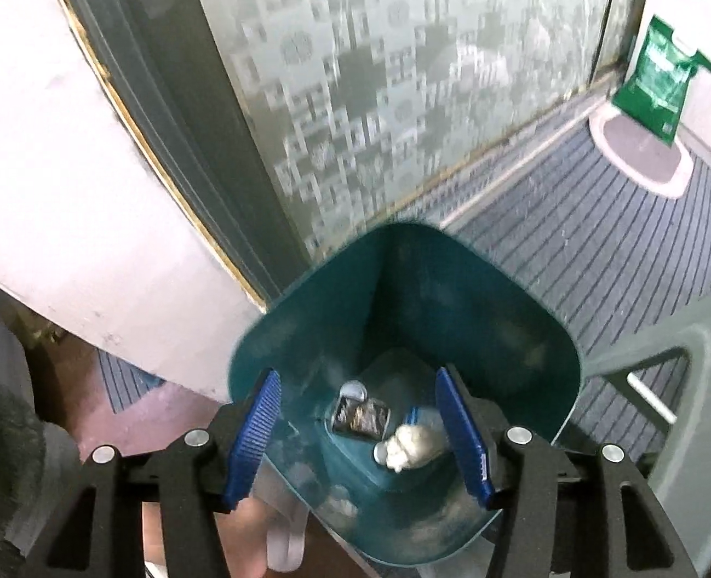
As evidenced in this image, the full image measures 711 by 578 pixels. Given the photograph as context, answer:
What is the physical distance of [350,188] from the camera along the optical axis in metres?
0.381

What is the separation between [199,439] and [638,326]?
703 millimetres

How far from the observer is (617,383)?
0.321m

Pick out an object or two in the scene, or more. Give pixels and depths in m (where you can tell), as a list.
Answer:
- small round lid (353,390): 0.476 m
- grey plastic stool (709,369)
- dark wrapper (361,416): 0.443 m
- crumpled white wad (411,445): 0.411 m
- teal trash bin (517,297): 0.251 m

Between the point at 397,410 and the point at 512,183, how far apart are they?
1.707 feet

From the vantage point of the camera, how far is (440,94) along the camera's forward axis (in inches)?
13.78

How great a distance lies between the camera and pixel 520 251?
574mm

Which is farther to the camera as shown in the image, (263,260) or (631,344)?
(263,260)

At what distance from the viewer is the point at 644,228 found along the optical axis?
56.1 cm

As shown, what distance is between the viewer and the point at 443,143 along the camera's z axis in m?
0.431

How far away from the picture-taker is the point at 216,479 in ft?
0.216

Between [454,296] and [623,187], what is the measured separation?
0.706m

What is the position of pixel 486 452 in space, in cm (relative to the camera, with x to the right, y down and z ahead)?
(3.2, 4.0, 7.1)

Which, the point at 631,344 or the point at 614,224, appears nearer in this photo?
the point at 631,344

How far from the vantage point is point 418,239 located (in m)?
0.293

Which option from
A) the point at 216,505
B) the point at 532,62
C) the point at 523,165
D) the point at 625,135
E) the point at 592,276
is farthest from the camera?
the point at 625,135

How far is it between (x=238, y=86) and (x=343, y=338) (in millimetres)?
284

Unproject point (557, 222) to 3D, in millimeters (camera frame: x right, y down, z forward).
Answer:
(416, -135, 595)
